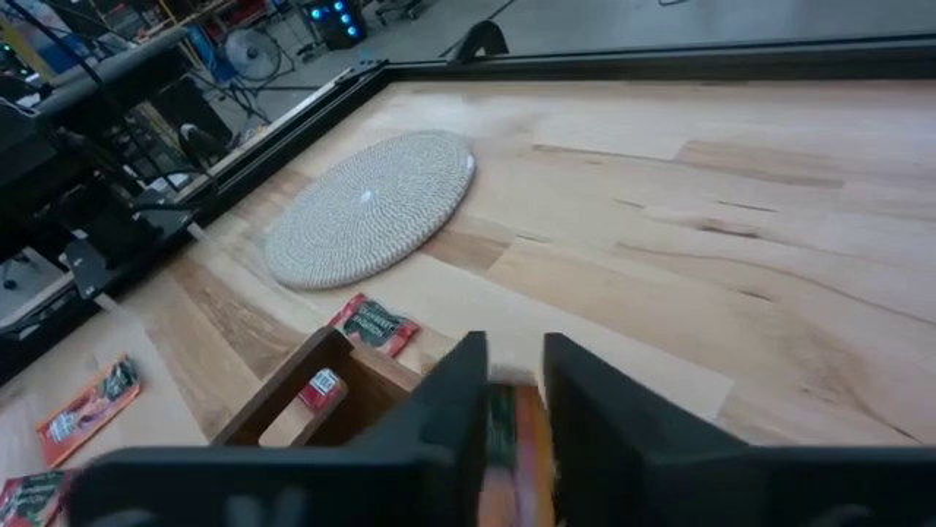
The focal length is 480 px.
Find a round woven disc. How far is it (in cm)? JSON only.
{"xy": [372, 210], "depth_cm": 38.9}
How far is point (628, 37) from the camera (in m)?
2.44
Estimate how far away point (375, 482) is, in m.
0.04
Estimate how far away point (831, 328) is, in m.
0.19
